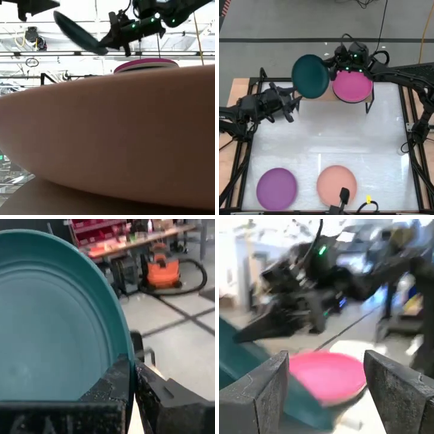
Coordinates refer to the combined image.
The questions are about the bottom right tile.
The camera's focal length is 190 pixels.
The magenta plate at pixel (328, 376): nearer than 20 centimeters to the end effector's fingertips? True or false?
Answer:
false
